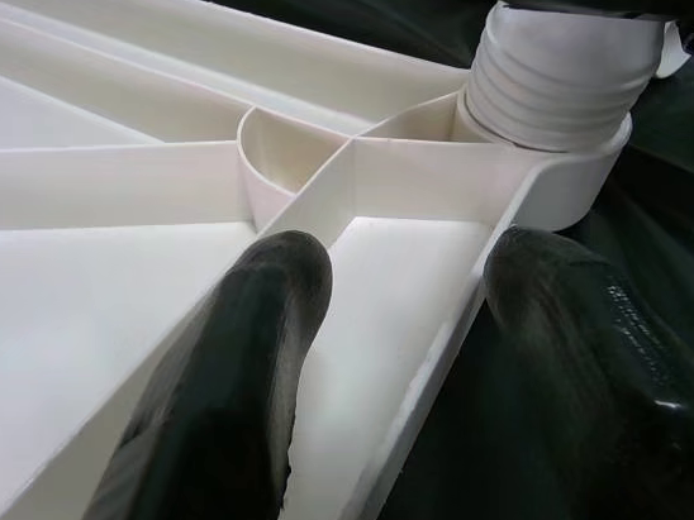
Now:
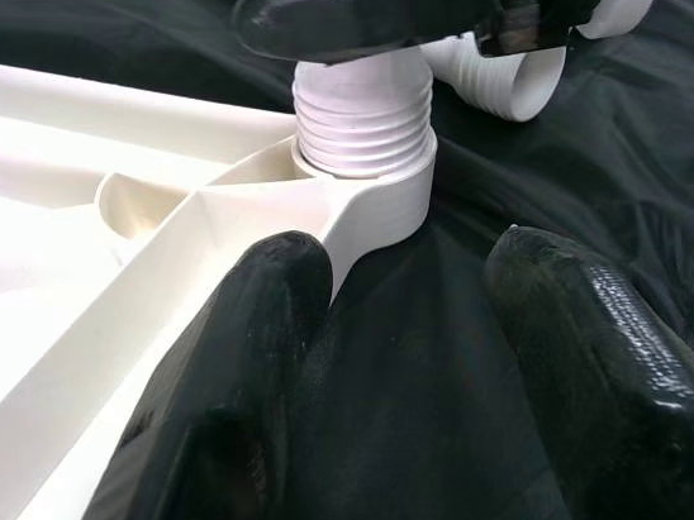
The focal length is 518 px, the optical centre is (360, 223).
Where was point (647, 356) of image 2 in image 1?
on the gripper
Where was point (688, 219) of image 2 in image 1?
out of view
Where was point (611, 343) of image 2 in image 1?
on the gripper
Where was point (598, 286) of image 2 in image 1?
on the gripper
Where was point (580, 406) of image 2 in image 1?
on the gripper
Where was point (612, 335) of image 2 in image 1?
on the gripper
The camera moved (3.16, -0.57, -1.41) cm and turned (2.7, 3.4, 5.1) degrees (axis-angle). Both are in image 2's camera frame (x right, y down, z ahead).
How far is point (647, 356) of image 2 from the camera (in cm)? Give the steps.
Same point in image 1: it moves with the camera, so can't triangulate
Estimated depth ~ 5.9 cm
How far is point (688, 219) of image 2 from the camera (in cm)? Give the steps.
Same point in image 1: out of view, so can't triangulate
Estimated depth ~ 22.3 cm
